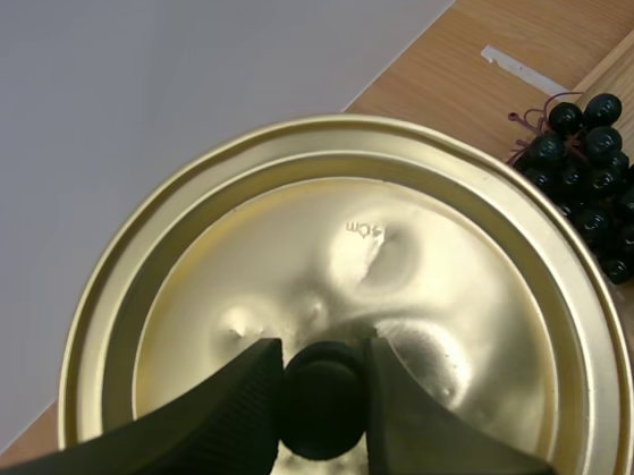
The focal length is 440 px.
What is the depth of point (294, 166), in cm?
14.3
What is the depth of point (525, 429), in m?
0.132
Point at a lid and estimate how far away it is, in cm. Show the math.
Location: (313, 228)
Edge pixels: (99, 264), (622, 337)
Apparent span = √((622 − 99)² + (337 − 264)²) = 528 px
Real span ≈ 15.9 cm
Depth = focal length × real span ÷ apparent span = 440 × 15.9 ÷ 528 = 13.2 cm
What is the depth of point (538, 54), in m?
0.363
